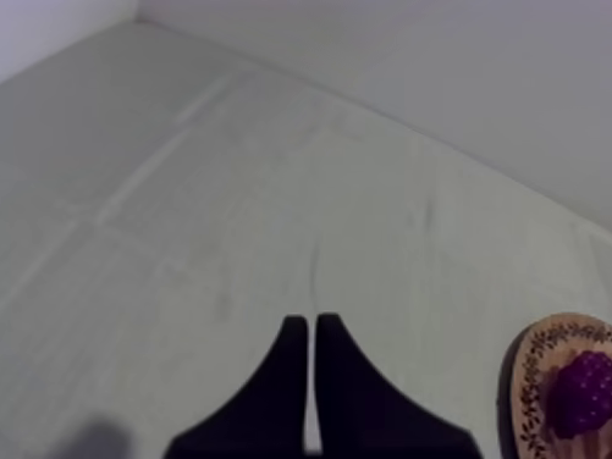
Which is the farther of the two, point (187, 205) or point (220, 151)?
point (220, 151)

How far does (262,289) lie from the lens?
0.376 meters

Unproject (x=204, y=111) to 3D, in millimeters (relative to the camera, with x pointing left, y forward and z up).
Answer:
(123, 554, 143)

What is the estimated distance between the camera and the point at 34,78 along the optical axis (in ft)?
1.707

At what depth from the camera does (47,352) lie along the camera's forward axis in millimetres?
279

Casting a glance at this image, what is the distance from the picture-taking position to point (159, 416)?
0.271 metres

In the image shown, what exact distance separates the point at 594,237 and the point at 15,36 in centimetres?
85.2

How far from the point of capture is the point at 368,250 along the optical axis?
446mm

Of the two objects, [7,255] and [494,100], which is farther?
[494,100]

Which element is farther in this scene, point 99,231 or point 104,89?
point 104,89

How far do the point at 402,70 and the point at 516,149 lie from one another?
203 millimetres

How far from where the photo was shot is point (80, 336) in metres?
0.298

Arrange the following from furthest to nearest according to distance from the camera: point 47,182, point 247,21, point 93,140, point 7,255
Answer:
point 247,21 > point 93,140 > point 47,182 > point 7,255

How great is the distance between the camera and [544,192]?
25.82 inches

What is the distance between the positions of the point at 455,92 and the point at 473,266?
0.924 feet

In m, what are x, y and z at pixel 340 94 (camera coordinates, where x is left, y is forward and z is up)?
(-0.051, 0.681, 0.200)

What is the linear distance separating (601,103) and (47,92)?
742mm

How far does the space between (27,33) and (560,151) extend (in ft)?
2.499

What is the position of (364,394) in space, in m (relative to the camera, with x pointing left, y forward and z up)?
(-0.010, 0.079, -0.029)

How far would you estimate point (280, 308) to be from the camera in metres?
0.367

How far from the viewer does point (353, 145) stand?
23.13 inches

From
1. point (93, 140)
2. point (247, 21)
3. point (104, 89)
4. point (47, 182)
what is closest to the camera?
point (47, 182)

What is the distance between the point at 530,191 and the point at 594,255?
13.9 centimetres
